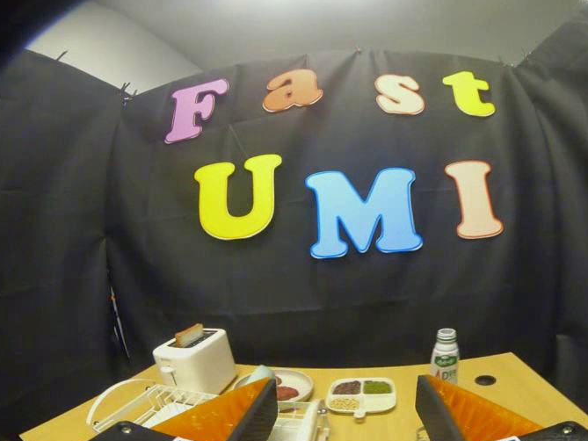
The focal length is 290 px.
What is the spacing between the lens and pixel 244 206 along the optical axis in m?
0.977

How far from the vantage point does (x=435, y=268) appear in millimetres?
826

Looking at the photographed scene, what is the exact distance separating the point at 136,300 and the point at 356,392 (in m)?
0.897

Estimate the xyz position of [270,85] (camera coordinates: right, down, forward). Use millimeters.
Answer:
(-125, -639, 1066)

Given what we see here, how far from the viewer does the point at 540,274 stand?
70.6 centimetres

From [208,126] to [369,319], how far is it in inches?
40.33

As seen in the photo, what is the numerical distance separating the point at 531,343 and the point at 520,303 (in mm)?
188

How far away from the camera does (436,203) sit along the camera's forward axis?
86.0 cm

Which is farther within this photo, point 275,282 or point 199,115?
point 199,115

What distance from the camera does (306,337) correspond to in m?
0.855

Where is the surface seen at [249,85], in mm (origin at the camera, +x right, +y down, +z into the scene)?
(-216, -657, 1088)

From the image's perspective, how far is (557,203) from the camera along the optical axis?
2.306ft

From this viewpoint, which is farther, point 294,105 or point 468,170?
point 294,105

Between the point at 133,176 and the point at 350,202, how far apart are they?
91.6cm

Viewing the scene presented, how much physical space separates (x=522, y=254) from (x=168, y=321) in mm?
1304

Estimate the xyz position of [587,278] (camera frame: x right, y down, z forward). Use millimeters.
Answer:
(910, 160, 532)

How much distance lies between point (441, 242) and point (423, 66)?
0.872m

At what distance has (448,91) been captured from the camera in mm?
931

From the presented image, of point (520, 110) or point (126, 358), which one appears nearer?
point (520, 110)

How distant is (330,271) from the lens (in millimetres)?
884

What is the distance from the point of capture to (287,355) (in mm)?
853
